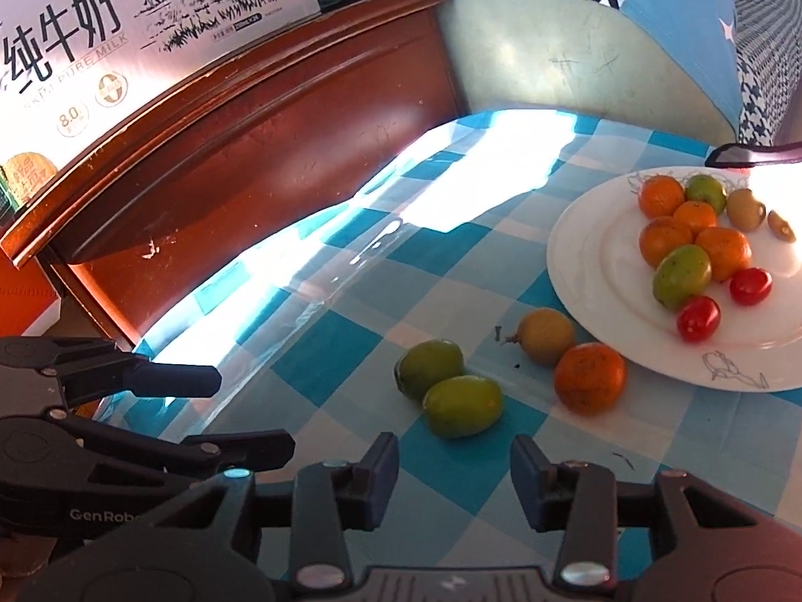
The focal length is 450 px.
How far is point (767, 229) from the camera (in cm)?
23.1
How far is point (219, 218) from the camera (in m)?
0.336
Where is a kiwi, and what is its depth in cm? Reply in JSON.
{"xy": [546, 336], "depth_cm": 20.8}
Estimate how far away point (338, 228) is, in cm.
38.7
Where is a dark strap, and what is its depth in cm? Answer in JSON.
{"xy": [771, 153], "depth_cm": 27.3}
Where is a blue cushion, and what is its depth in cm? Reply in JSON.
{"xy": [680, 22], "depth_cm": 27.0}
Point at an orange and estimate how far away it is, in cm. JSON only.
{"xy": [588, 378], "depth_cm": 18.2}
